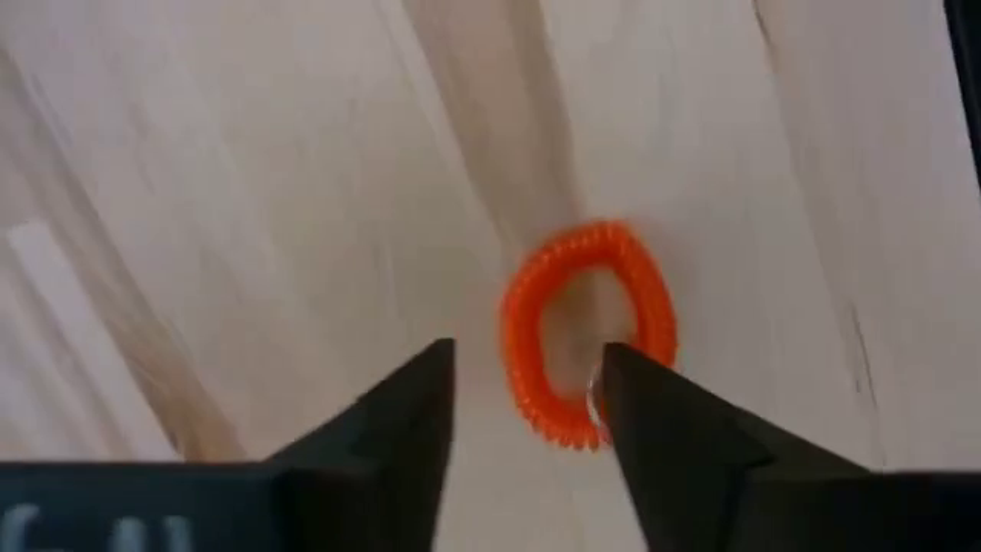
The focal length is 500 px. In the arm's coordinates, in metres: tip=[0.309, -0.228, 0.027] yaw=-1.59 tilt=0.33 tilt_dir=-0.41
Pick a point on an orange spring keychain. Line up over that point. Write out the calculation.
Orange spring keychain: pixel (598, 246)
Where the gripper would land: (538, 366)
Error right in the picture ≈ 0.012 m
Error up in the picture ≈ 0.026 m
Picture right, in the arm's axes = (cos(yaw), sin(yaw)) = (cos(-1.59), sin(-1.59)) = (-0.019, -1.000)
Picture up, in the arm's axes = (-sin(yaw), cos(yaw)) = (1.000, -0.019)
Move = error right * picture right + error up * picture up = 0.012 * (-0.019, -1.000) + 0.026 * (1.000, -0.019) = (0.026, -0.012) m
Goal = tip + move = (0.309, -0.228) + (0.026, -0.012) = (0.335, -0.240) m
Distance to move = sqrt(0.026^2 + (-0.012)^2) = 0.029 m
Lined up before moving (within 0.02 m)? 0.029 >= 0.02, so no
